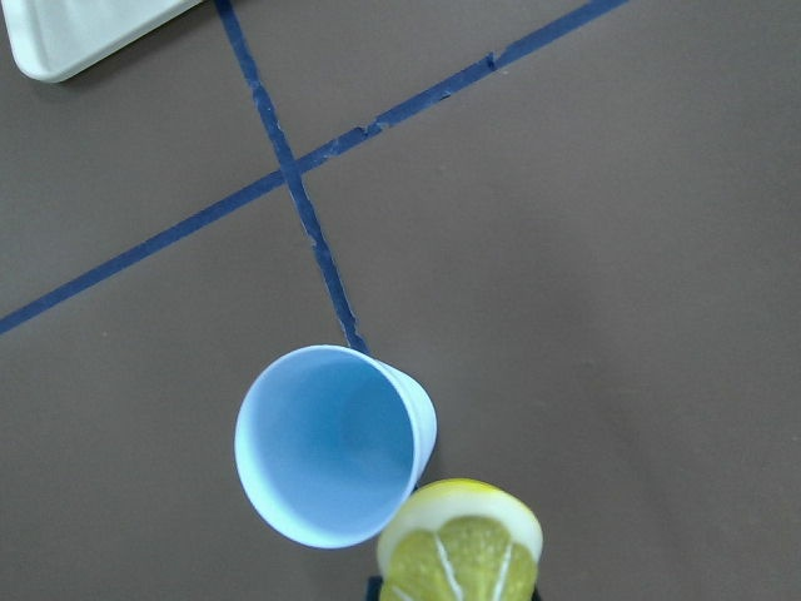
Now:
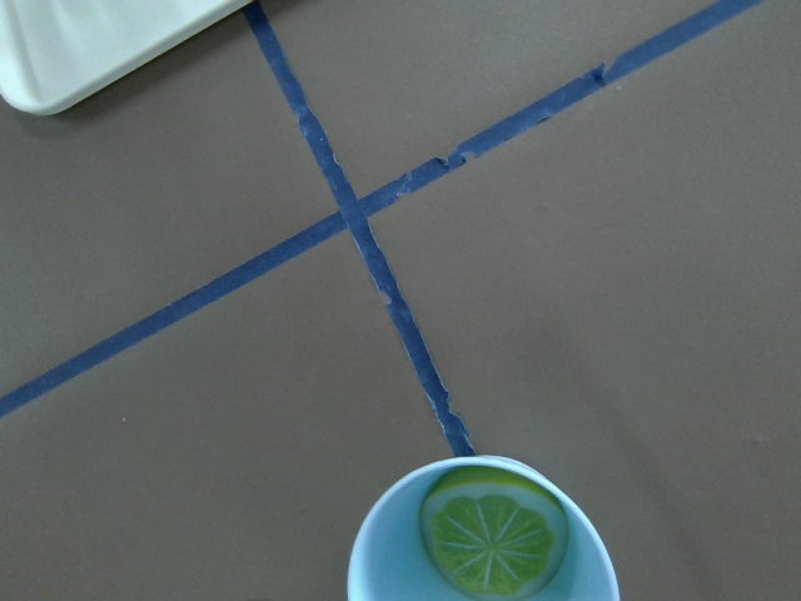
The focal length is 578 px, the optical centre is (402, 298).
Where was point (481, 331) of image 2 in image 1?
[383, 269]
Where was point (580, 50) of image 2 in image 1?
[477, 40]
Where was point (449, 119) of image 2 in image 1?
[371, 95]
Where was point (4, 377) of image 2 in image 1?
[13, 297]
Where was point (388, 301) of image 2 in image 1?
[313, 243]
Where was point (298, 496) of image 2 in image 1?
[235, 397]
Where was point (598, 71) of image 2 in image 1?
[490, 59]
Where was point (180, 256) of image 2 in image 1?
[154, 202]
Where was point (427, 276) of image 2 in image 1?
[345, 223]
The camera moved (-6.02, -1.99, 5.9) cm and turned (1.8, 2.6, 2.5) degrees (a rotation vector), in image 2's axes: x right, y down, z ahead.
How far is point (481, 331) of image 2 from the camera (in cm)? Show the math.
Match in image 1: (383, 269)
Lens distortion: small
With the camera's turn undone = (383, 269) rotated by (-1.8, -2.6, -2.5) degrees = (356, 289)
Disparity in x = 356 − 481 = -125 px
Pixels from centre = 356 − 402 = -46 px
Depth = (focal length × move right − pixels from centre × move ahead) / disparity = (578 × (-6.02) − (-46) × 5.9) / (-125) = (-3479.56 − (-271.4)) / (-125) = -3208.16 / (-125) = 25.7 cm
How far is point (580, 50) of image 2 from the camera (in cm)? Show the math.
Match in image 1: (477, 40)
Lens distortion: small
With the camera's turn undone = (477, 40) rotated by (-1.8, -2.6, -2.5) degrees = (439, 60)
Disparity in x = 439 − 580 = -141 px
Pixels from centre = 439 − 402 = 37 px
Depth = (focal length × move right − pixels from centre × move ahead) / disparity = (578 × (-6.02) − 37 × 5.9) / (-141) = (-3479.56 − 218.3) / (-141) = -3697.86 / (-141) = 26.2 cm
